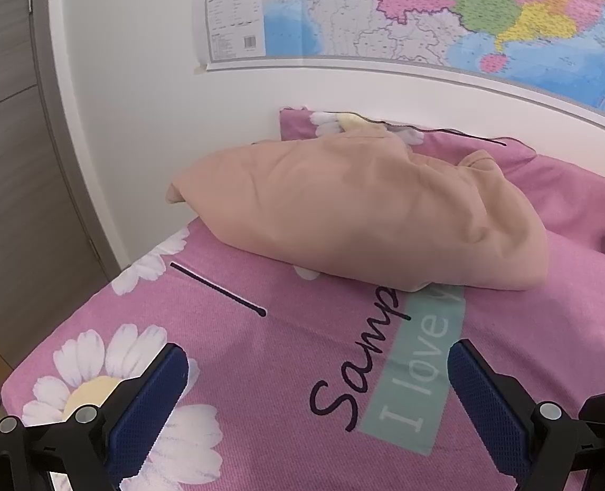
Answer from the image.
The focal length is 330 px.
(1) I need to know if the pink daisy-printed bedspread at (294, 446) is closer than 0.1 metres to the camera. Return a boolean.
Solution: False
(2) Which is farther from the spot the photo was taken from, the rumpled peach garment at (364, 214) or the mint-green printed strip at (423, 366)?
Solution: I'd go with the rumpled peach garment.
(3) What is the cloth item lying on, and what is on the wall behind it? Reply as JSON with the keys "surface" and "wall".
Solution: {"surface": "pink bedding", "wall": "map"}
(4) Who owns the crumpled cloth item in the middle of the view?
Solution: Can't tell from the photo
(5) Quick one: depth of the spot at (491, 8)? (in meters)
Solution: 0.267 metres from the camera.
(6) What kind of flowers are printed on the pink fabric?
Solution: White daisies with yellow centres
